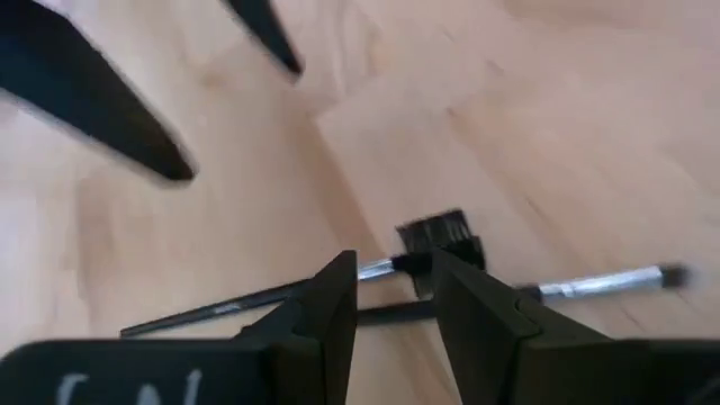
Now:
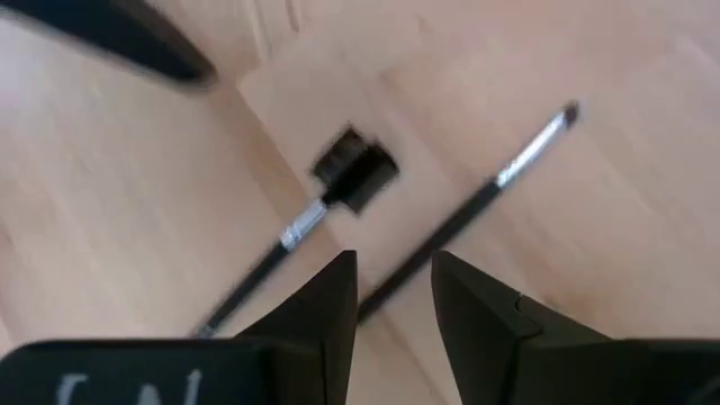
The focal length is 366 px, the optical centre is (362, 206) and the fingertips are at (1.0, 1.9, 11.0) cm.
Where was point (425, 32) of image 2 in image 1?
[493, 73]
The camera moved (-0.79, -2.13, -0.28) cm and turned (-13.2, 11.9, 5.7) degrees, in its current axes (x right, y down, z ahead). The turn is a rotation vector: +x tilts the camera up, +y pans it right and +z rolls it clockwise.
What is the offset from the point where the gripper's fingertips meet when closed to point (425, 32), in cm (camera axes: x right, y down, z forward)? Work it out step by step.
In image 1: (493, 73)
Lens distortion: small
With the camera's turn undone = (493, 73) rotated by (13.2, -11.9, -5.7) degrees = (404, -33)
Shift in y = -33 - 32 = -65 px
Pixels from centre = -33 - 206 = -239 px
Depth = (focal length * move down - pixels from centre * move ahead) / shift = (366 * (-2.13) - (-239) * (-0.28)) / (-65) = (-779.58 - 66.92) / (-65) = -846.5 / (-65) = 13.0 cm
Right of the camera = (x - centre x) * depth / focal length = (425 - 362) * 13.0 / 366 = 2.2 cm
Down from the camera = (y - centre y) * depth / focal length = (32 - 206) * 13.0 / 366 = -6.2 cm
Offset = (right, down, depth) - fingertips = (2.2, -6.2, 13.0) - (1.0, 1.9, 11.0) = (1.2, -8.1, 2.0) cm
Between the fingers? no
